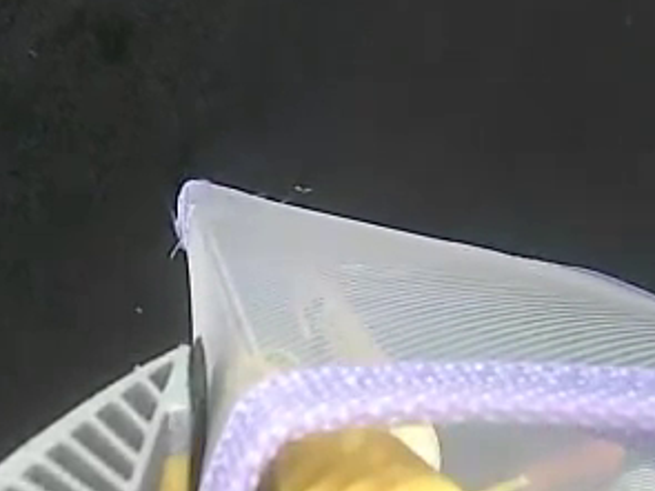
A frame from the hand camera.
Checking: how far is the surface at column 81, row 454 from my camera right now?
Answer:
11.0 cm
Roughly how far is the surface at column 256, row 358 from the surface at column 78, row 452 in the actual scene?
Answer:
2.7 cm
Judging by depth only, is the surface at column 78, row 452 nearer to the viewer than the surface at column 18, row 249?
Answer:
yes
Is the surface at column 283, row 156 in excess of 14 cm from the lens?
Answer:
yes
whats closer to the camera the surface at column 440, row 21 or the surface at column 256, row 358
Answer:
the surface at column 256, row 358
